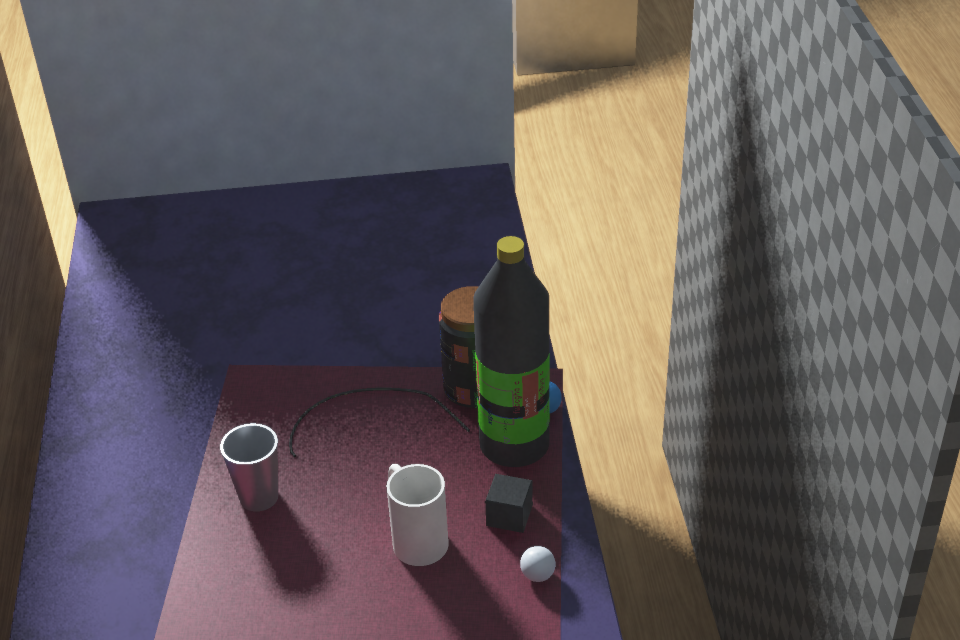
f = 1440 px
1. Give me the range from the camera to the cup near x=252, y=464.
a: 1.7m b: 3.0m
a
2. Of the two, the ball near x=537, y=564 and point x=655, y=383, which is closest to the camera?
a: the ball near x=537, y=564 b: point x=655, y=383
a
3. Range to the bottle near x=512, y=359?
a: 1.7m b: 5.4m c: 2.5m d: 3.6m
a
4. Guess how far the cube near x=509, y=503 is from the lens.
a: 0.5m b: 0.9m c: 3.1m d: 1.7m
d
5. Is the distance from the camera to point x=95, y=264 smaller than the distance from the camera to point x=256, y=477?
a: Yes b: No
b
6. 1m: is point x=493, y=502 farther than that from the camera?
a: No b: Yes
b
